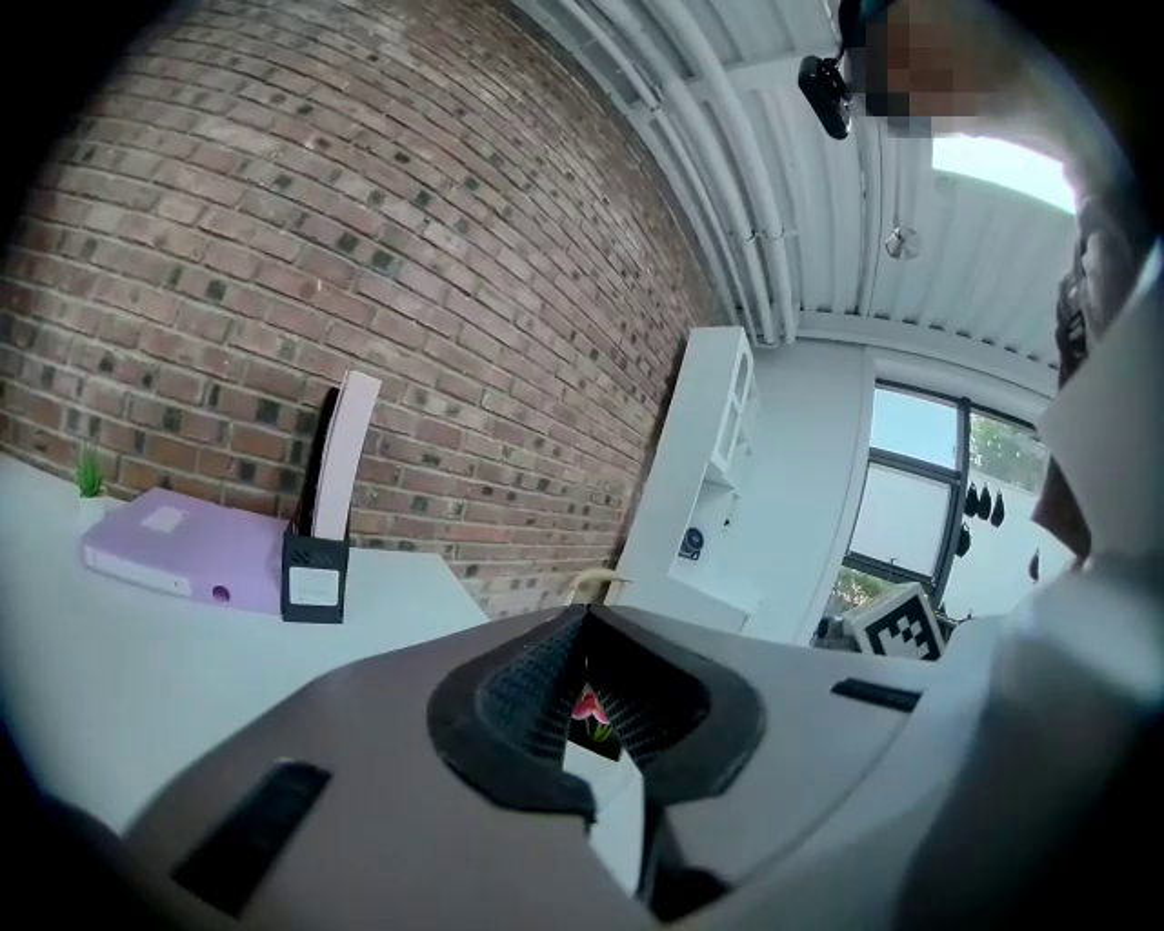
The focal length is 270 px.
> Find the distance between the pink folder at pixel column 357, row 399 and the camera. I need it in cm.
Looks like 26.3 centimetres.
